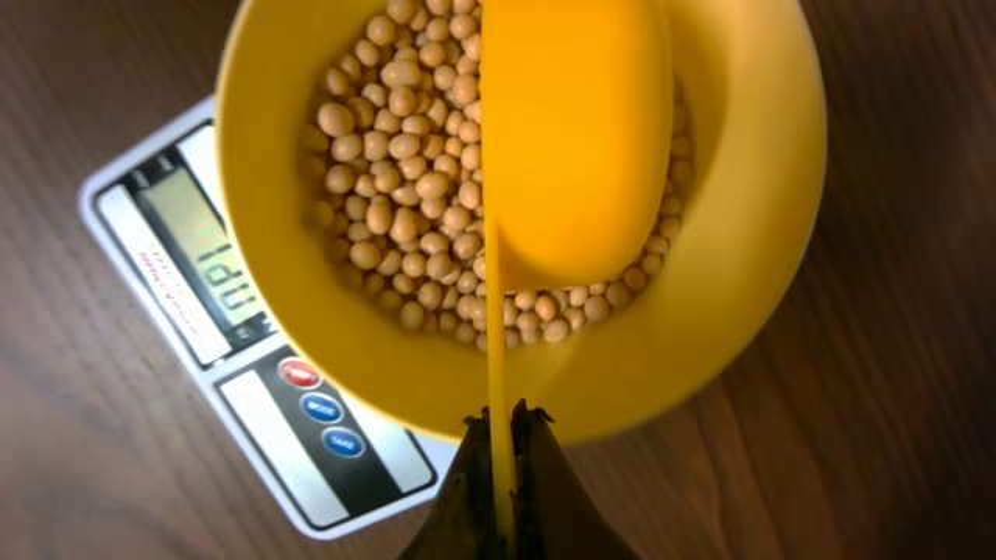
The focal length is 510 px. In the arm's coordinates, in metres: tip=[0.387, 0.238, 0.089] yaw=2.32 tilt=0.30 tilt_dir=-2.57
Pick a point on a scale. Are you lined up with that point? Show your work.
Scale: pixel (347, 469)
Spot straight below the gripper: (481, 359)
Gap right in the image ≈ -0.047 m
Gap up in the image ≈ -0.045 m
Image right, in the arm's axes = (cos(yaw), sin(yaw)) = (cos(2.32), sin(2.32)) = (-0.681, 0.732)
Image up, in the arm's axes = (-sin(yaw), cos(yaw)) = (-0.732, -0.681)
Move = gap right × image right + gap up × image up = -0.047 × (-0.681, 0.732) + (-0.045) × (-0.732, -0.681) = (0.065, -0.004) m
Target = tip + move = (0.387, 0.238) + (0.065, -0.004) = (0.452, 0.234) m
Length of the move = √(0.065² + (-0.004)²) = 0.065 m
Lined up (within 0.02 m)? 0.065 ≥ 0.02, so no
